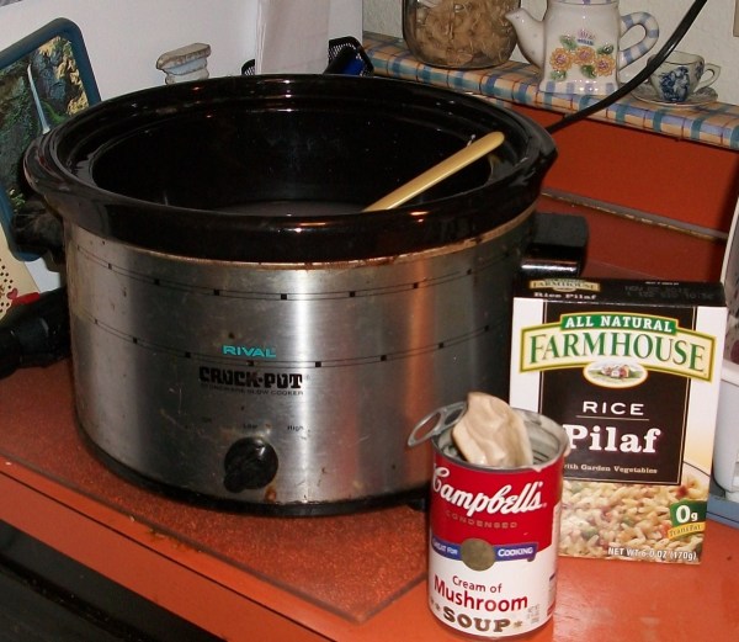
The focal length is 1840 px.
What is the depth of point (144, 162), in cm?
126.3
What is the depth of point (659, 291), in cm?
108.7
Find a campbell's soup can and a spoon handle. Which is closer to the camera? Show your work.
Campbell's soup can: pixel (495, 536), depth: about 103.3 cm
Spoon handle: pixel (439, 171), depth: about 116.3 cm
Depths: 103.3 < 116.3
Answer: campbell's soup can
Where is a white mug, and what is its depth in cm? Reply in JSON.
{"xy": [682, 77], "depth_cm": 143.3}
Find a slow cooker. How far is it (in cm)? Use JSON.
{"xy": [283, 279], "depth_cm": 107.3}
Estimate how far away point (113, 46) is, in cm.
143.1
